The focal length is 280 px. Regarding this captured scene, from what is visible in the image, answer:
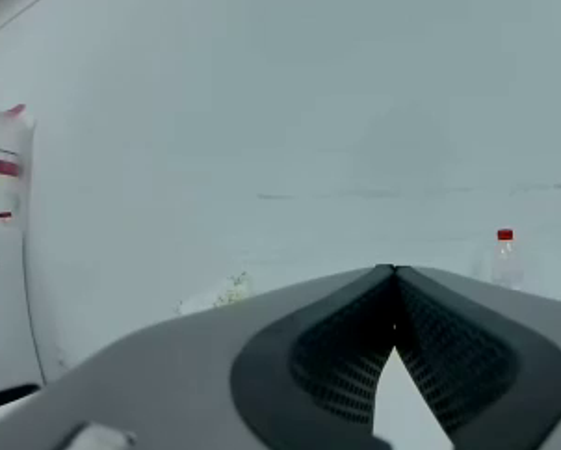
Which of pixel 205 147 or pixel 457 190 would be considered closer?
pixel 457 190

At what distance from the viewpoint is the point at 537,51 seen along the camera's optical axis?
40.0cm

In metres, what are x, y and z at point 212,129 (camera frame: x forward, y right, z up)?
(0.757, -0.191, 0.245)

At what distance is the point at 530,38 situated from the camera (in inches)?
15.80

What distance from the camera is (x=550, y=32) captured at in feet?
1.219

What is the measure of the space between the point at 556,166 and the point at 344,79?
1.883 feet

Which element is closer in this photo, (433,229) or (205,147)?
(433,229)

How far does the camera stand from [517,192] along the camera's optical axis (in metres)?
0.477

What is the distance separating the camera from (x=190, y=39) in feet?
2.567

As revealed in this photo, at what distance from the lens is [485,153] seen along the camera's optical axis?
19.57 inches

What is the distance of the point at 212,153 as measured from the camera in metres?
0.760

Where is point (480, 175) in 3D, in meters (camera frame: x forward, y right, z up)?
(0.508, 0.434, 0.089)

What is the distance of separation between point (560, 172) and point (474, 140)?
0.234 meters

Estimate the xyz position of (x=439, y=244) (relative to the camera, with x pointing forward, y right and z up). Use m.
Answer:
(0.560, 0.337, -0.059)

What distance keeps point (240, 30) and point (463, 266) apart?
0.863 metres

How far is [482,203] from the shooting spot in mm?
513

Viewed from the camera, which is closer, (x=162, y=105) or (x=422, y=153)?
(x=422, y=153)

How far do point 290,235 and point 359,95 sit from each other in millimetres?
372

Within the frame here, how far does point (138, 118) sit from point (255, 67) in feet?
1.377

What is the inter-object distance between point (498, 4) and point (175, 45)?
3.242 ft

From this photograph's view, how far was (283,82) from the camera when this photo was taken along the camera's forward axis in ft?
2.206
